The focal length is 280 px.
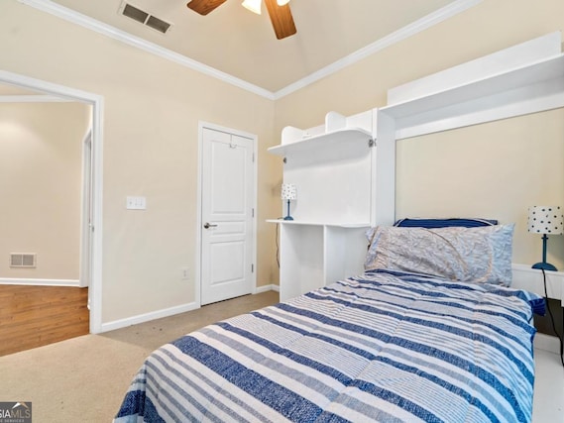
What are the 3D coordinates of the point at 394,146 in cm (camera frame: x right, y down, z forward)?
(100, -58, 246)

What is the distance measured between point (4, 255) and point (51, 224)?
30.5 inches

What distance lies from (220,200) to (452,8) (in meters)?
2.82

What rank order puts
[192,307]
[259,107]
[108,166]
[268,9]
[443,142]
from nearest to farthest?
[268,9]
[443,142]
[108,166]
[192,307]
[259,107]

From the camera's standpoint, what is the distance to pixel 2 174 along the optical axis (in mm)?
4124

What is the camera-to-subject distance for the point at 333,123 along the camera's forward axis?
2467mm

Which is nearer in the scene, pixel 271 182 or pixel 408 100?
pixel 408 100

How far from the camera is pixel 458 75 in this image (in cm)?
206

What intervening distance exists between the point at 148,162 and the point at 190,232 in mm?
846

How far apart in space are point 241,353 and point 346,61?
9.87 feet

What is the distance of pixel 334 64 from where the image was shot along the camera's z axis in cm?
305

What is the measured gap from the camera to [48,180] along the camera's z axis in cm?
418

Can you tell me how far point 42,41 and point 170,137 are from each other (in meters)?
1.17

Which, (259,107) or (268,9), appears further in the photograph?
(259,107)

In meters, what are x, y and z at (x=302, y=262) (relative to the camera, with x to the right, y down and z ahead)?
(0.23, 0.54, 3.00)

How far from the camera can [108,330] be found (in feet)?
8.33

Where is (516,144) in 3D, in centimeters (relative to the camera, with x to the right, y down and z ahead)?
(158, -45, 185)

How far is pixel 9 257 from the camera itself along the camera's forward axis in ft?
13.5

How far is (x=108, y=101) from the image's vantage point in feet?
8.38

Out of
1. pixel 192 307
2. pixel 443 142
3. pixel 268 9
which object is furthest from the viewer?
pixel 192 307

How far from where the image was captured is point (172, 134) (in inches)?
117

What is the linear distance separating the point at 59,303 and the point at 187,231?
1.81m

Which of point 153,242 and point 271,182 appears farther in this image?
point 271,182
